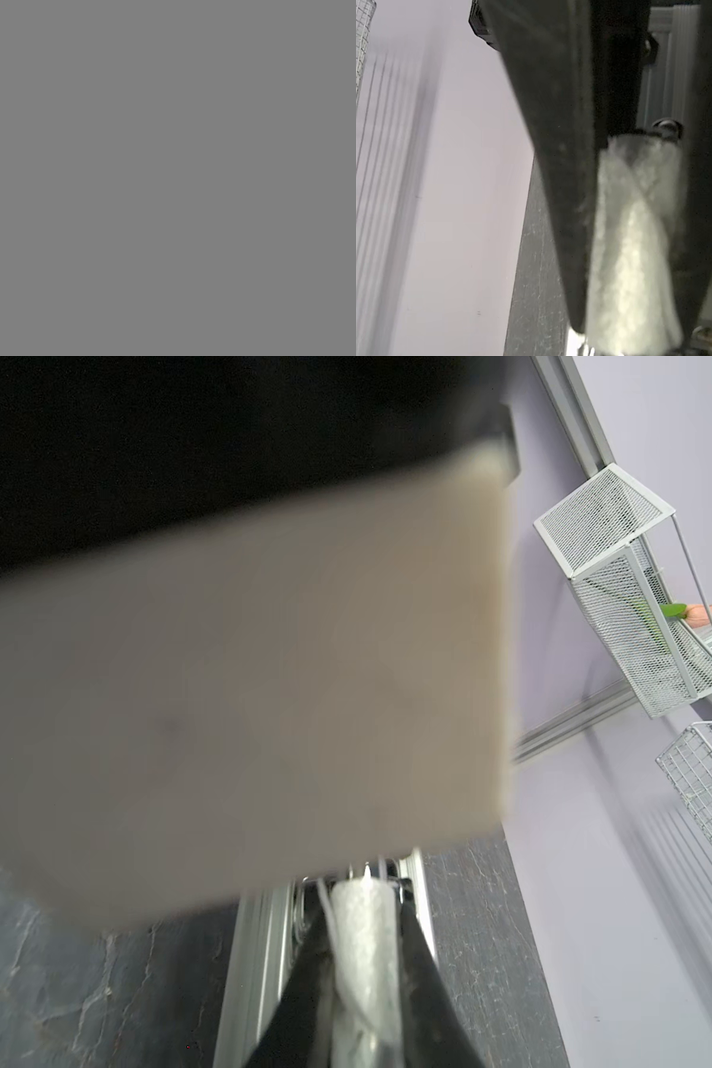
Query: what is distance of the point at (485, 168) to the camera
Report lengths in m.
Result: 0.684 m.
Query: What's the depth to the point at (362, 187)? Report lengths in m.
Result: 0.632 m.
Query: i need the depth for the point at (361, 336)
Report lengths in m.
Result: 0.608 m.
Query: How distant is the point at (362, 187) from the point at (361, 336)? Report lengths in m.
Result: 0.202 m.
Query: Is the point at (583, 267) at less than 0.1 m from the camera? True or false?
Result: True.
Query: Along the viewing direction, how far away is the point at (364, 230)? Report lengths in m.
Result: 0.626 m.
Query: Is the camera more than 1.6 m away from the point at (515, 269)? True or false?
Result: False.
